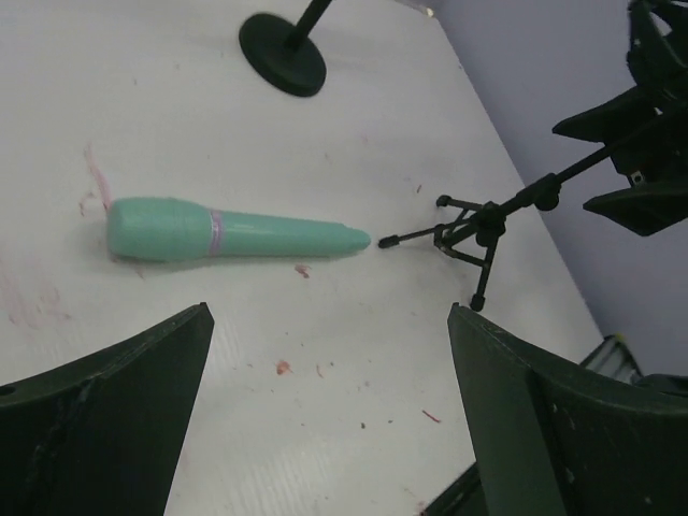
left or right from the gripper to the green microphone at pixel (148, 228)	left
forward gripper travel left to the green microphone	113 millimeters
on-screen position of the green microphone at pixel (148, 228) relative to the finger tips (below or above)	above
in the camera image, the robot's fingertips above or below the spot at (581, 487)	above
